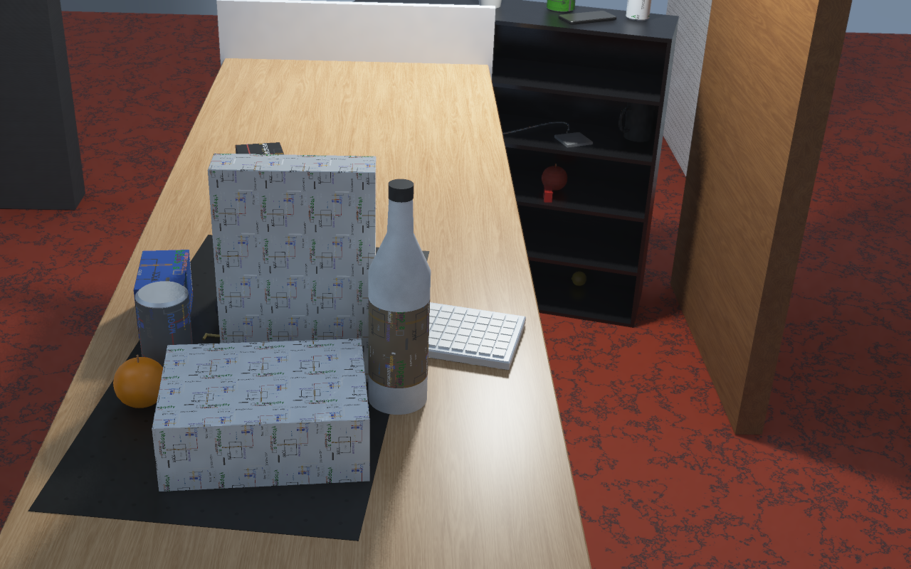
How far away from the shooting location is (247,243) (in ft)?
4.497

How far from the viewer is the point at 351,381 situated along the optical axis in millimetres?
1319

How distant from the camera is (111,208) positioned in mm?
3690

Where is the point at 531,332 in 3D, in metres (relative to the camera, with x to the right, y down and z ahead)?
(0.109, 0.069, 1.608)

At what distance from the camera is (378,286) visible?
4.384 ft

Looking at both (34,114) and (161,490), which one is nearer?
(161,490)

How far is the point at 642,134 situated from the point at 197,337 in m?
1.757

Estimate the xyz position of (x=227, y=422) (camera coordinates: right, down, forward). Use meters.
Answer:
(-0.252, 0.153, 1.238)

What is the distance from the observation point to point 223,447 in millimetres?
1248

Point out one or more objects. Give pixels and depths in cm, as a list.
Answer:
- can (163, 318): 140.3 cm
- box (262, 415): 125.3 cm

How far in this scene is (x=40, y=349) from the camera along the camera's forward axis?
9.591 feet

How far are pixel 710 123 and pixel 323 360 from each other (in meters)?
1.875

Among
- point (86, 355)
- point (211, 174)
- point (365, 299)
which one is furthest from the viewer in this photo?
point (86, 355)

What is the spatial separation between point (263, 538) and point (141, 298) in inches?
14.79

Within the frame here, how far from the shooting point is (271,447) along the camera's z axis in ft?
4.122

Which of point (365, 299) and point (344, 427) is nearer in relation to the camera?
point (344, 427)

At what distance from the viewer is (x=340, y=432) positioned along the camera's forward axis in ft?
4.129

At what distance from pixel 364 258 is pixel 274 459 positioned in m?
0.277
